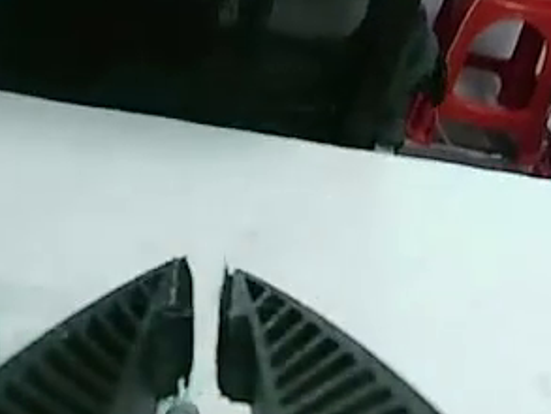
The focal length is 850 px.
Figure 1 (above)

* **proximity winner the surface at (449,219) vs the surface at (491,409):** the surface at (491,409)
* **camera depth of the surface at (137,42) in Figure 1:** 28.3 in
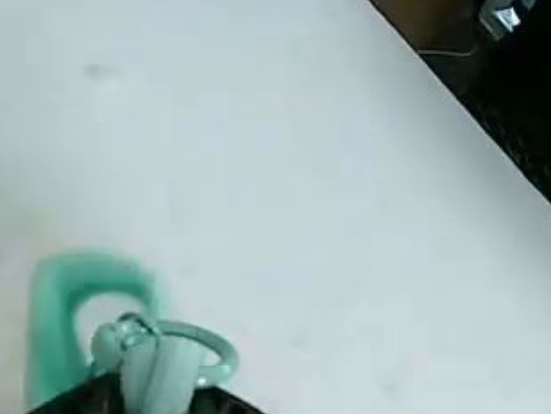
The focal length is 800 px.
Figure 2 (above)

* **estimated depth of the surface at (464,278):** 19.2 in
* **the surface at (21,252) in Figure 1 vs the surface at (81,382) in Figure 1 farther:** the surface at (21,252) in Figure 1
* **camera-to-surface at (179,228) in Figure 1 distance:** 19.6 in
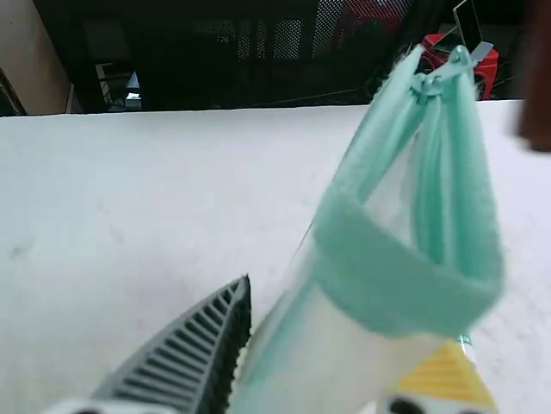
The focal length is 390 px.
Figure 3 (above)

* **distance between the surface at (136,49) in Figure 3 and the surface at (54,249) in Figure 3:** 14.8 in
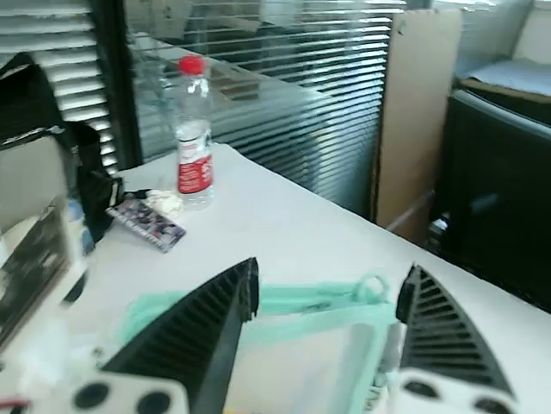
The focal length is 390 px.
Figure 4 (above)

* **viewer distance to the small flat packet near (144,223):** 20.8 in
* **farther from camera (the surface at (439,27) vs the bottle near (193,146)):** the surface at (439,27)
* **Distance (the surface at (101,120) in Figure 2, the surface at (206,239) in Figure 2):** 3.6 in
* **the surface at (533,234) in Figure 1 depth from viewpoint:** 22.0 in
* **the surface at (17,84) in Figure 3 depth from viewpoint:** 35.6 in
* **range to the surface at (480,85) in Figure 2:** 30.3 in
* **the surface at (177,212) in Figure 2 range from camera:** 17.4 in
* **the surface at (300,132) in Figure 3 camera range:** 18.5 in
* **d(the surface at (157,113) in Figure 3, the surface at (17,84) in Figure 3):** 25.6 in
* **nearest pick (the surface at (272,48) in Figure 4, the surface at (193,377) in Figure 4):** the surface at (193,377) in Figure 4
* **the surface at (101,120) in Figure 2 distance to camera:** 17.9 in
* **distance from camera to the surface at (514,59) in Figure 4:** 64.4 in
